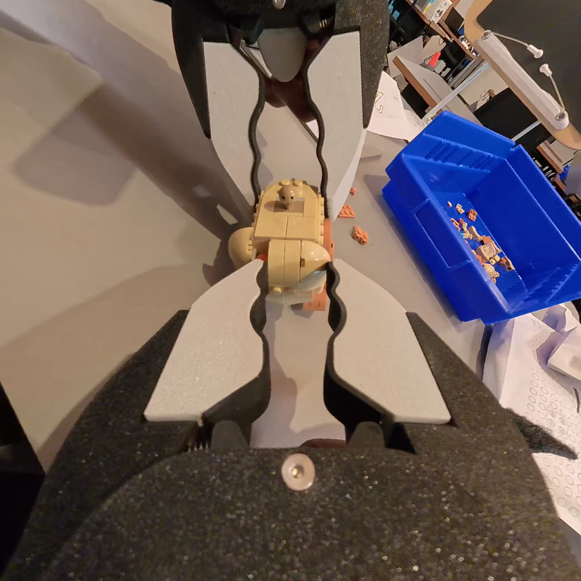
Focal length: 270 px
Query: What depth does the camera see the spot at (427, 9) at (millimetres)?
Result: 3190 millimetres
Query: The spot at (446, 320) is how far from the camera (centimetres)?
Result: 28.8 centimetres
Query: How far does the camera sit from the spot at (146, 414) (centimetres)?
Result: 6.4 centimetres
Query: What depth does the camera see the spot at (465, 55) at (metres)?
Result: 3.990 metres
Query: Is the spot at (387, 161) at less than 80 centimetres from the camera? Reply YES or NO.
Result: YES
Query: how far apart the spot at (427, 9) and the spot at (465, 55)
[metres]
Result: 1.287 metres
